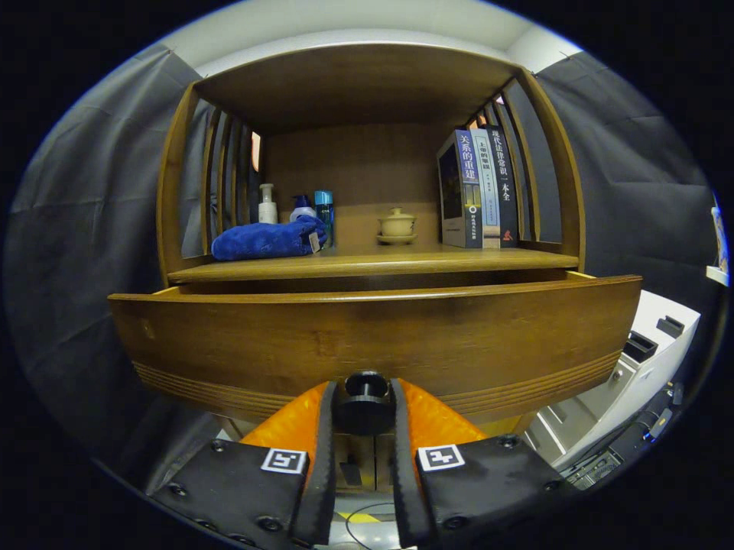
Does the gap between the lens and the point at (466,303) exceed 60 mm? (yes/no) Yes.
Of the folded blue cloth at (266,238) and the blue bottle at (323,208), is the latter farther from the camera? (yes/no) Yes.
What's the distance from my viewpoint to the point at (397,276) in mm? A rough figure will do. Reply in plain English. Looks like 271 mm.
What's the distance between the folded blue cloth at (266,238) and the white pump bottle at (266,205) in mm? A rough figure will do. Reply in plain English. roughly 241 mm
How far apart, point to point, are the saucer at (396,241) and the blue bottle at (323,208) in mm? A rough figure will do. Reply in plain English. That's roughly 182 mm.
